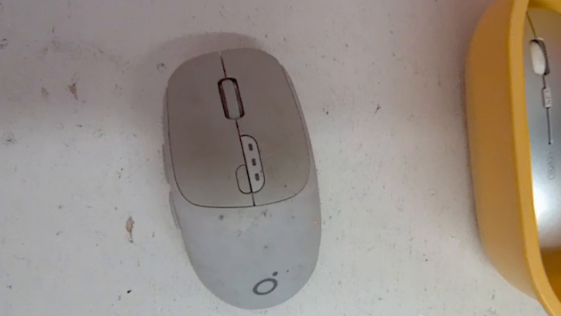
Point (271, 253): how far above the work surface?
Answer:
Approx. 3.1 cm.
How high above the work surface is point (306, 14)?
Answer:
Approx. 0.0 cm.
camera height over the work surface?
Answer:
Approx. 24.7 cm.
